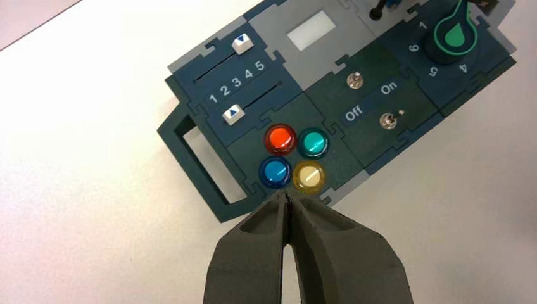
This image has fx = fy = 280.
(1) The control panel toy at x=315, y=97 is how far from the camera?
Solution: 28 cm.
